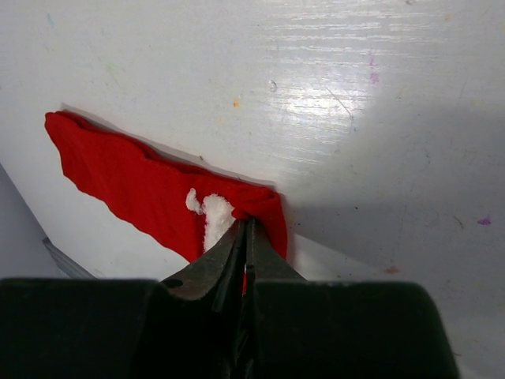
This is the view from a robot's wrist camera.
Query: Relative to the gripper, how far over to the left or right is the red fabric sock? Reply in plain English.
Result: Close to 0.069 m left.
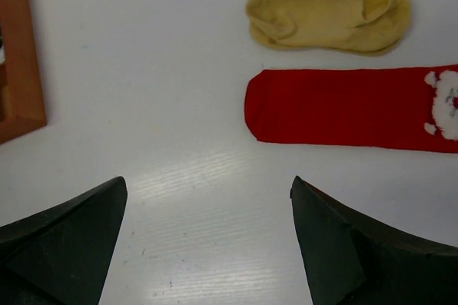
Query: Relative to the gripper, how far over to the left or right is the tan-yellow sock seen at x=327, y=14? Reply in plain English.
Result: Close to 0.117 m right.
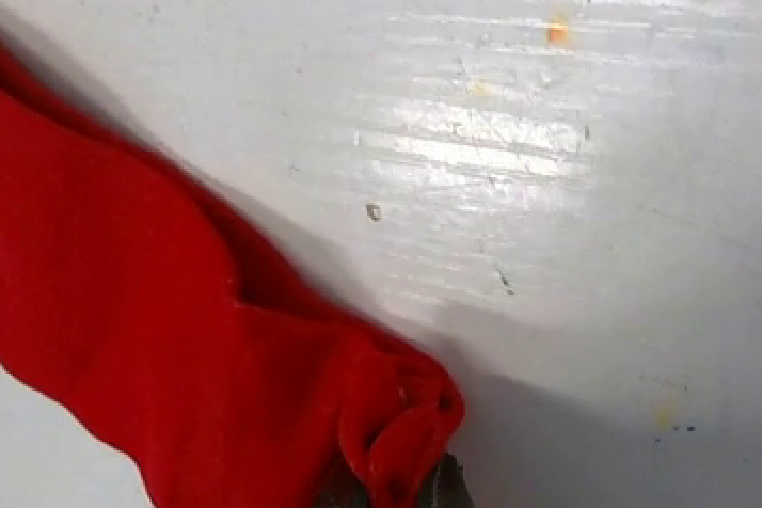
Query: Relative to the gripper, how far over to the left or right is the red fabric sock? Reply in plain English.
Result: Close to 0.059 m left.
